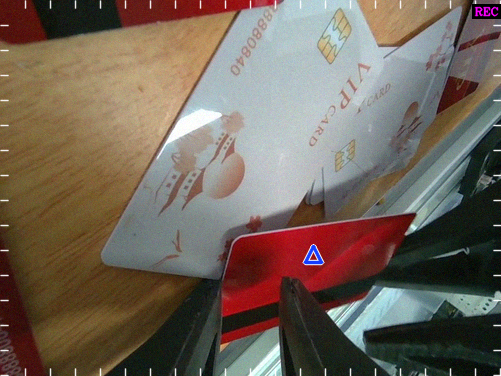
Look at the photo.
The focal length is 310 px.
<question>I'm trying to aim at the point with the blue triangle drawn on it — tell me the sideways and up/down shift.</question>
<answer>Right by 0.9 inches, up by 0.1 inches</answer>
